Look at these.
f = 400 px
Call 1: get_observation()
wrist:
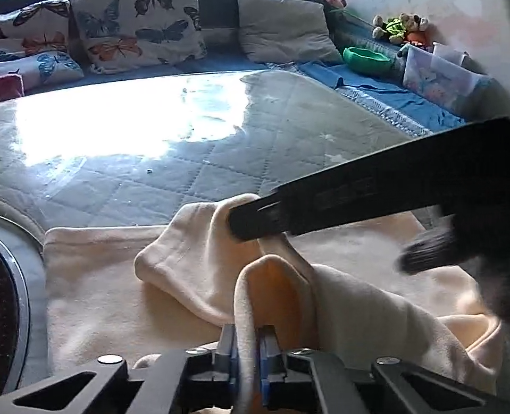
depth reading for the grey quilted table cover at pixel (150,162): 34.7 cm
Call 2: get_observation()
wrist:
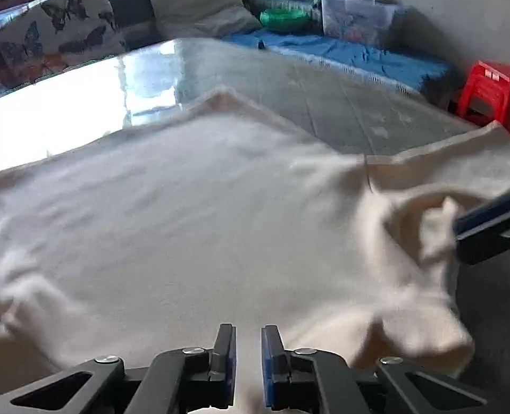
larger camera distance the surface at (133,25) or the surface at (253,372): The surface at (133,25)
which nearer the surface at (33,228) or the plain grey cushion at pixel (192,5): The surface at (33,228)
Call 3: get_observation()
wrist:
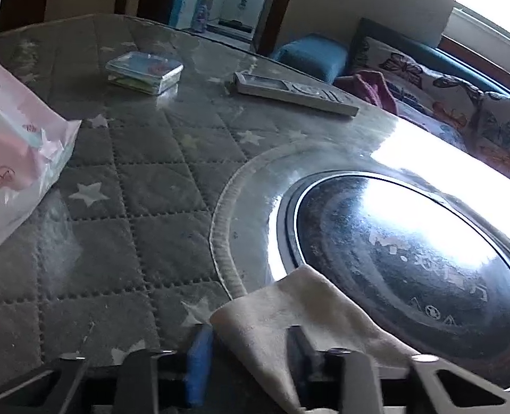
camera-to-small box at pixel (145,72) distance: 36.4 cm
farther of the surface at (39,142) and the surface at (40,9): The surface at (40,9)
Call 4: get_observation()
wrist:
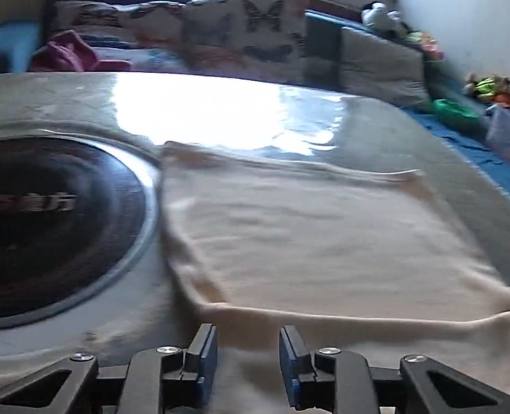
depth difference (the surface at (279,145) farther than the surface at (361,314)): 19.7 cm
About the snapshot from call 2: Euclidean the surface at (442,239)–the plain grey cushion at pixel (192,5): 217.4 cm
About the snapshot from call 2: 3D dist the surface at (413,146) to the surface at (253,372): 28.2 cm
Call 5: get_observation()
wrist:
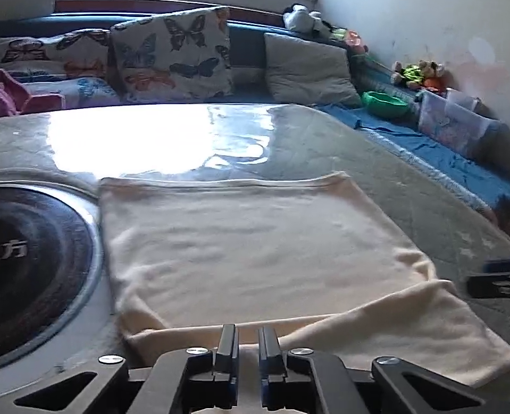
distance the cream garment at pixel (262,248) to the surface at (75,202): 18.3 cm
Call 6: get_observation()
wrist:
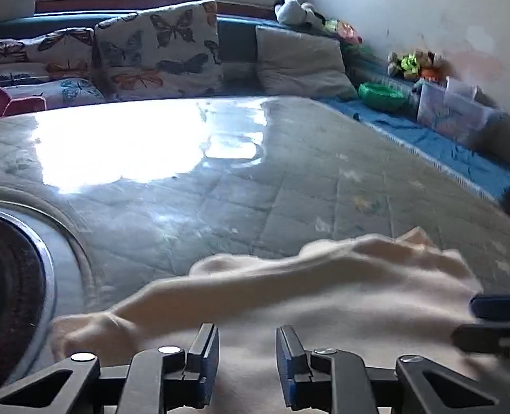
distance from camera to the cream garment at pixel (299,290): 21.2 cm
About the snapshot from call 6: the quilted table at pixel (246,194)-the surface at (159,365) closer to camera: The surface at (159,365)
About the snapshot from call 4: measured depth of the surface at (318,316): 21.2 cm
